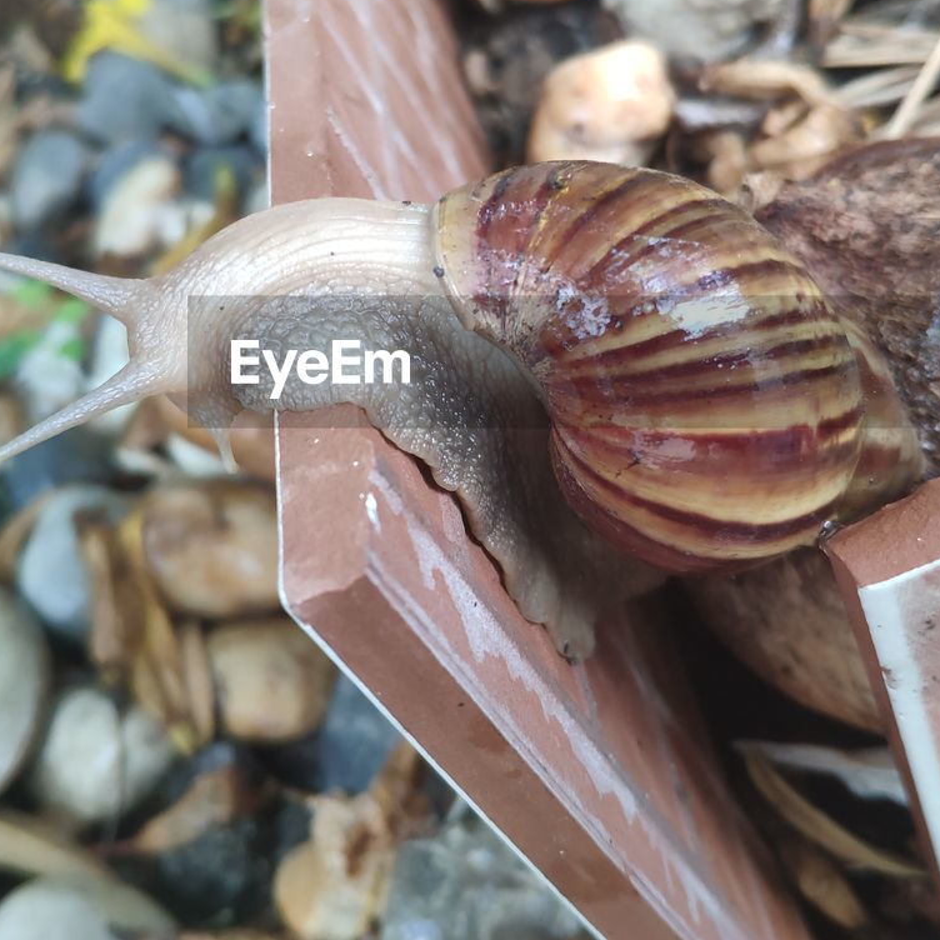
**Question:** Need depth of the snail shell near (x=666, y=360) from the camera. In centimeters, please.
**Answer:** 11.1 centimeters

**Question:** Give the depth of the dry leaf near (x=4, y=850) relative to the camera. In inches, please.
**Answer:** 6.3 inches

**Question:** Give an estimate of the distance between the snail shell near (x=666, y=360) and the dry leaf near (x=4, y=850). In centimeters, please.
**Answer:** 11.1 centimeters

